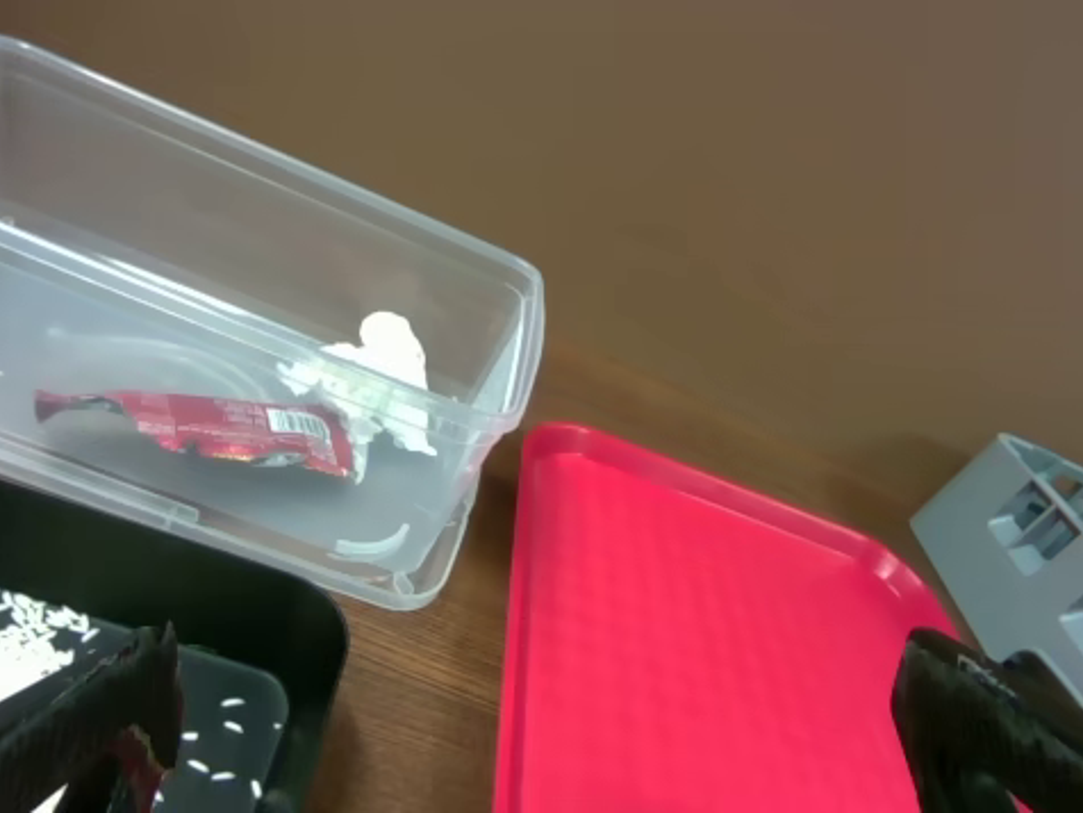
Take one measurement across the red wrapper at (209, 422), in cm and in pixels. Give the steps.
Physical size ≈ 12.1 cm
Edge pixels: (37, 397), (350, 444)
Size in the image = √((350 - 37)² + (444 - 397)²) = 317 px
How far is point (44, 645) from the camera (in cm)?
24.0
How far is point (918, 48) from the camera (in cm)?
50.3
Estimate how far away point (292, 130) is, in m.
0.568
